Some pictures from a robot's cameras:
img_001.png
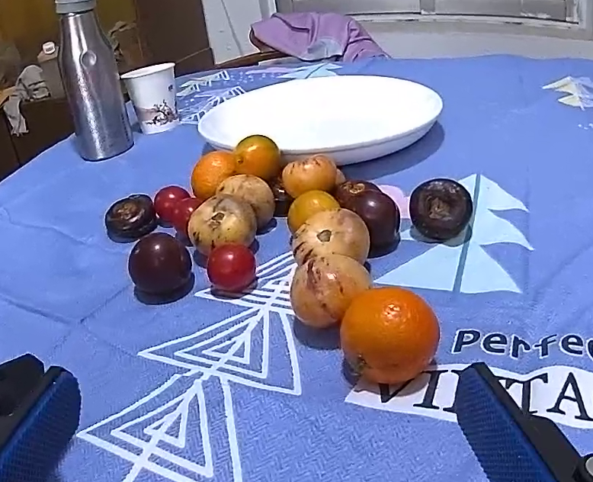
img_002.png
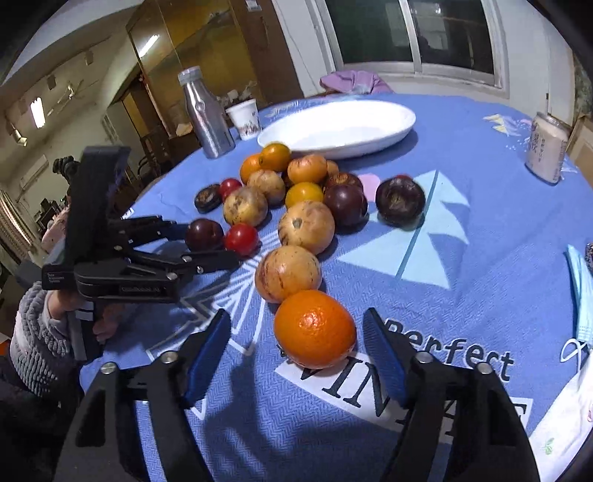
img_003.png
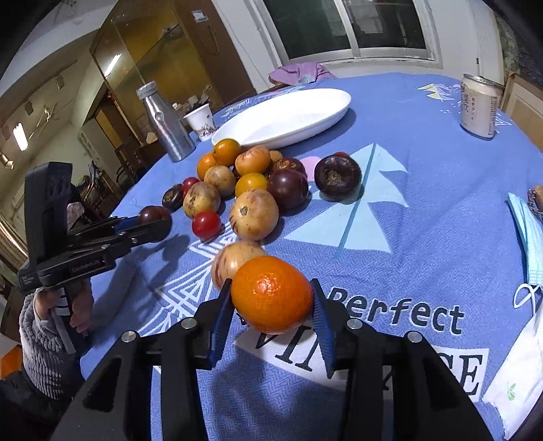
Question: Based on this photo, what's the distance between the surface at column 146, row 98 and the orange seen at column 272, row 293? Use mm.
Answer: 499 millimetres

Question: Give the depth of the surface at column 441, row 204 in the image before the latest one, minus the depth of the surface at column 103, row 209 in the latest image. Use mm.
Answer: -2400 millimetres

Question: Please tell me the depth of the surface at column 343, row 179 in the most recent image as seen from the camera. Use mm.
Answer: 171 millimetres

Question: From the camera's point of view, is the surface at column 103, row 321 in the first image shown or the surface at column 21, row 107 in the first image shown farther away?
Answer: the surface at column 21, row 107 in the first image shown

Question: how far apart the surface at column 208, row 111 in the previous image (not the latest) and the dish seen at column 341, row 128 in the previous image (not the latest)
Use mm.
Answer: 271 millimetres

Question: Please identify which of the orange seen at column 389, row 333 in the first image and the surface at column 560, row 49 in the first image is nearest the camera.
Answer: the orange seen at column 389, row 333 in the first image

